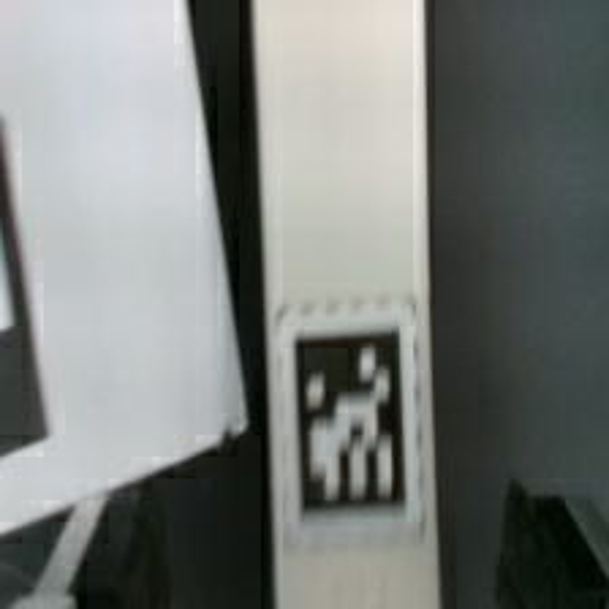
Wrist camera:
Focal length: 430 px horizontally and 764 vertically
camera-to-spot at <50, 186> distance	111 mm.
camera-to-spot at <145, 387> distance	111 mm.
camera-to-spot at <140, 352> distance	111 mm.
